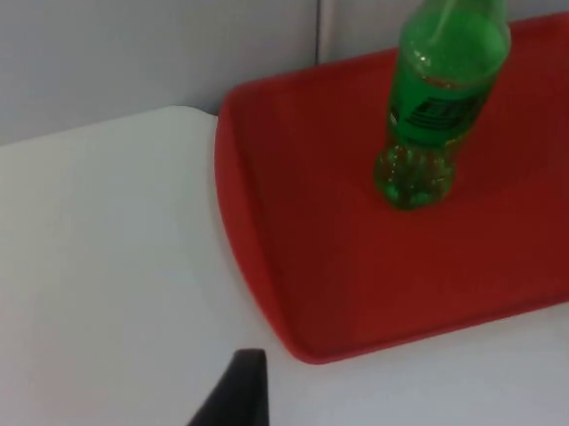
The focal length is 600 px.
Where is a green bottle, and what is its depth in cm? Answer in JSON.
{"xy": [455, 41], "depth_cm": 32.7}
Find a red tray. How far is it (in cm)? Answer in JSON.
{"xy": [351, 275], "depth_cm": 46.0}
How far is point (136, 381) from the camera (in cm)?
43.3
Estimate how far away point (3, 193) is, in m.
0.502
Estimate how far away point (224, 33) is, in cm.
47.9
